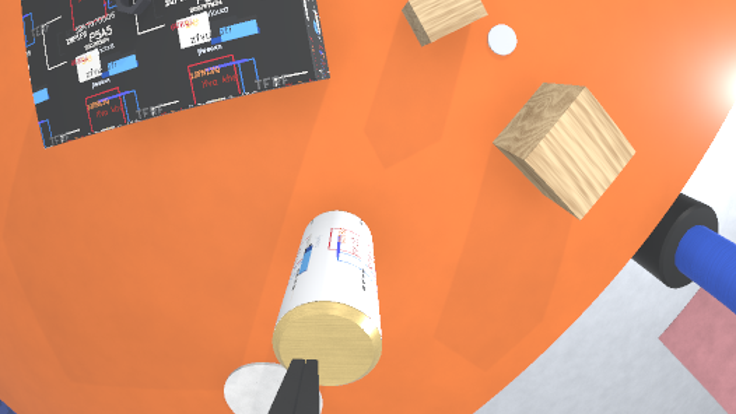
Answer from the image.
Question: I need the approach-axis distance from the fingertips to the coin seen at (501, 39). [m] Round it.
Answer: About 0.15 meters.

Question: I need the approach-axis distance from the fingertips to pixel (204, 109). [m] Round it.
Answer: About 0.15 meters.

Question: I need the approach-axis distance from the fingertips to the block seen at (444, 10). [m] Round it.
Answer: About 0.12 meters.

